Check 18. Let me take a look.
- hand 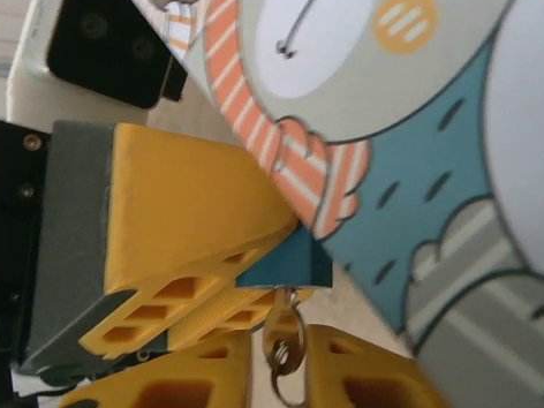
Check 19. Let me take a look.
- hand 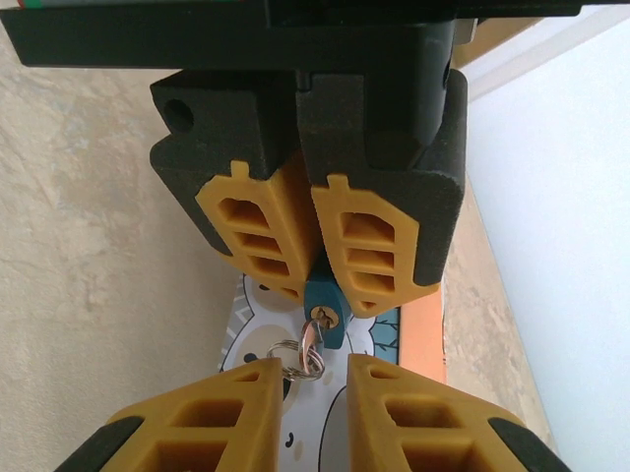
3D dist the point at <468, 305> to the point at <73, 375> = 40.9 centimeters
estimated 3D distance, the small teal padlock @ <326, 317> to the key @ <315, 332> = 0.7 centimeters
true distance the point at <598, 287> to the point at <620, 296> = 2.6 centimeters
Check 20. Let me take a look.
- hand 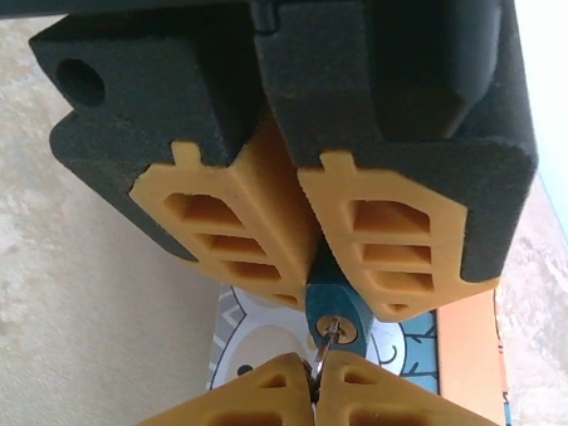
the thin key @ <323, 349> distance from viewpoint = 9.1 centimeters
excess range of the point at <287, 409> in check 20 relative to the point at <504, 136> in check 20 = 2.7 centimeters
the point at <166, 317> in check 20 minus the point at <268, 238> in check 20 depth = 13.7 centimeters
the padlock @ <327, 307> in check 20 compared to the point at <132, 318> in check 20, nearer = the padlock @ <327, 307> in check 20
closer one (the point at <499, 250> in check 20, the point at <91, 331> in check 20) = the point at <499, 250> in check 20
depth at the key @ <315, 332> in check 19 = 11.2 centimeters
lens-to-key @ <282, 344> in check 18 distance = 9.0 centimeters
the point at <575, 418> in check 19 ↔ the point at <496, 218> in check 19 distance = 32.2 centimeters
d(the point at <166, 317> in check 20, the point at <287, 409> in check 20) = 15.0 centimeters
